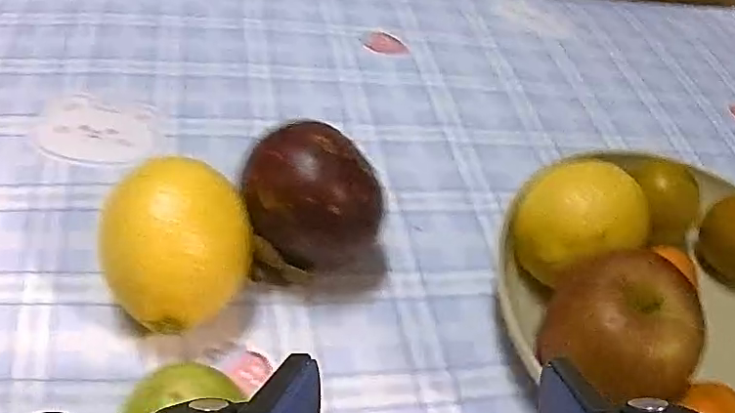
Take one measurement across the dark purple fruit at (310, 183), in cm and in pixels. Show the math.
Actual size ≈ 6.0 cm
Edges: (303, 120), (322, 279)
Size in pixels = √((322 - 303)² + (279 - 120)²) = 160 px
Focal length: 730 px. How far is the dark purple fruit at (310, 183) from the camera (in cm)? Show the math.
Depth = focal length · actual size / size in pixels = 730 · 6.0 / 160 = 27.4 cm
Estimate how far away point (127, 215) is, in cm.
22.7
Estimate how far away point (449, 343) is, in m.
0.284
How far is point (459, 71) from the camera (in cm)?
43.3
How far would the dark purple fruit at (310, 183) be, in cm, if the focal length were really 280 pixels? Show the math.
Depth = focal length · actual size / size in pixels = 280 · 6.0 / 160 = 10.5 cm
